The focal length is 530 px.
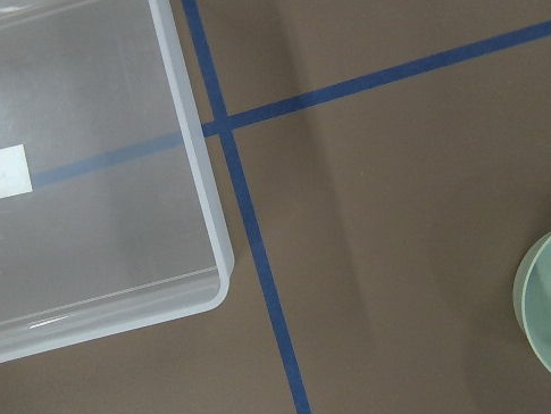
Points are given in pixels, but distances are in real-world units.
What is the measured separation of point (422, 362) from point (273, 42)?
25.0 centimetres

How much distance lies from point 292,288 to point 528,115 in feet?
0.673

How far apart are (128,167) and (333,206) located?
0.150 meters

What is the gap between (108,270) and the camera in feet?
1.256

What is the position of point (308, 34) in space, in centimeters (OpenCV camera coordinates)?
(2.3, -12.1, 37.9)

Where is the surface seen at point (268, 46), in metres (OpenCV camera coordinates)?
(-0.005, -0.114, 0.380)

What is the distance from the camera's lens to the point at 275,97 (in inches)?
14.94

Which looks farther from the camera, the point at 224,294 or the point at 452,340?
the point at 452,340

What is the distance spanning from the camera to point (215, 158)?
38.1cm

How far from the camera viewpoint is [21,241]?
387mm

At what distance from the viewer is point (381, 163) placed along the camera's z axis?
1.230 ft

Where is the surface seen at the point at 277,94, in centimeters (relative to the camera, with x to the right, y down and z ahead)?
(0.2, -7.9, 37.9)

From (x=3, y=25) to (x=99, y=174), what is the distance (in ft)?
0.419

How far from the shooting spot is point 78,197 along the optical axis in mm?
385

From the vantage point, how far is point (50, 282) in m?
0.385

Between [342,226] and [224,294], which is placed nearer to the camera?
[224,294]

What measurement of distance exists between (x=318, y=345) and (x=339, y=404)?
45 millimetres

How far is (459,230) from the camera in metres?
0.371

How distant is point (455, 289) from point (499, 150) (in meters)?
0.102

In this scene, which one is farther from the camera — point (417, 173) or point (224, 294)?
point (417, 173)

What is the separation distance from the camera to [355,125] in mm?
376
